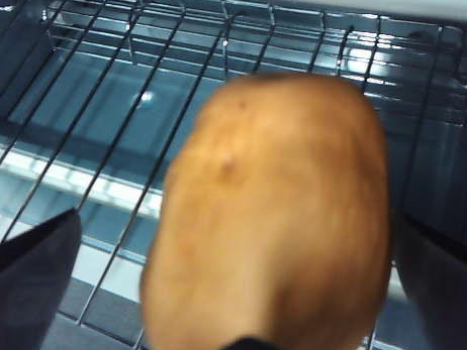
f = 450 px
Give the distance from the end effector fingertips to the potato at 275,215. About 1.8in.
